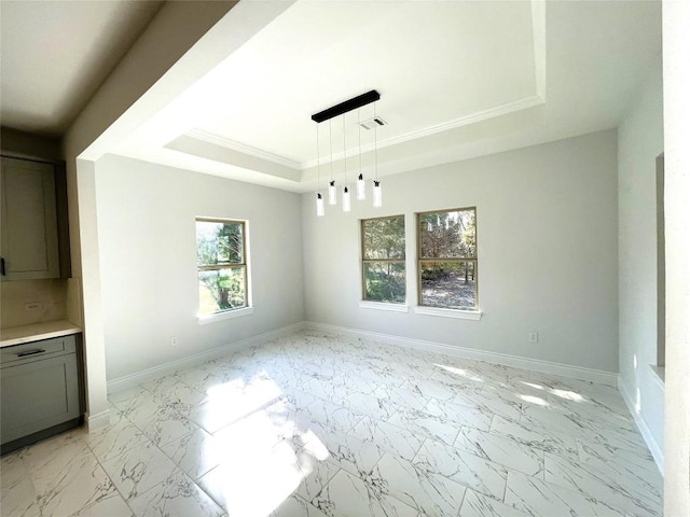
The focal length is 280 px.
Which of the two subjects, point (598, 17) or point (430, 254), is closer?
point (598, 17)

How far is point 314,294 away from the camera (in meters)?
5.17

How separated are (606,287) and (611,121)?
1.61 metres

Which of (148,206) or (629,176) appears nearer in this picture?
(629,176)

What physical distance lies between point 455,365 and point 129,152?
445 cm

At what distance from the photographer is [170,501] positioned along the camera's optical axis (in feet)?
5.43

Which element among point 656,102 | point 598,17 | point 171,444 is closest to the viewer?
point 598,17

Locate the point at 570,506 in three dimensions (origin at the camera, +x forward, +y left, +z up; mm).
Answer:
(1547, -1258, -1384)

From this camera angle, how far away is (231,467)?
1.90 metres

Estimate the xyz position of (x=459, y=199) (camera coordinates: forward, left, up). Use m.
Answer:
(3.62, -1.50, 0.77)

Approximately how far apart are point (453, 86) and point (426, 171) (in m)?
1.52

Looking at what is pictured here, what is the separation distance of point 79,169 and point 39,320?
4.89ft

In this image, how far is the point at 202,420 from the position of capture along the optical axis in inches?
95.9

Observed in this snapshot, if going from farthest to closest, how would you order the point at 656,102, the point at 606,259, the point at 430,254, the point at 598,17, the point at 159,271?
the point at 430,254
the point at 159,271
the point at 606,259
the point at 656,102
the point at 598,17

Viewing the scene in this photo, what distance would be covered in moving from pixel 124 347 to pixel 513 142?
4.85m

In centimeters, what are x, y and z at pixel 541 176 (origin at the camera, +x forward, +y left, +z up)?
(312, -221, 93)

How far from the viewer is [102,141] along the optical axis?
2082 mm

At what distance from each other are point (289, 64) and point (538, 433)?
3.24 meters

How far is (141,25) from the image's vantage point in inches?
58.6

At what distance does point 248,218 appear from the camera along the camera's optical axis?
14.2 ft

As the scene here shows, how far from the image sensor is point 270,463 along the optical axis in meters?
1.94

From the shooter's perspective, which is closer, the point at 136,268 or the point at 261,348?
the point at 136,268

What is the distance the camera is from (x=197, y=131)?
3061 mm
